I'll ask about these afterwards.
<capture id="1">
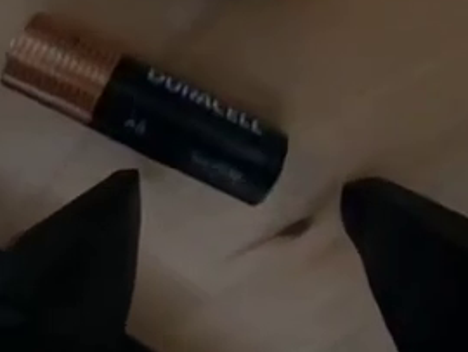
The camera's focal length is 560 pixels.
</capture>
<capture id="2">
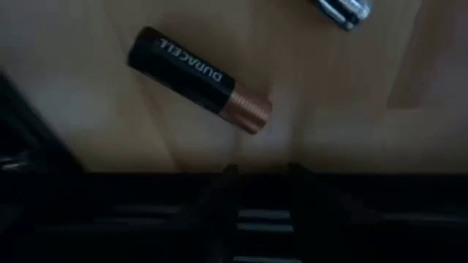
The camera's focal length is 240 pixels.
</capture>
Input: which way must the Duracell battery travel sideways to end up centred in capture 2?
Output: right
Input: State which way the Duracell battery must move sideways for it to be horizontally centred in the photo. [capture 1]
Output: right
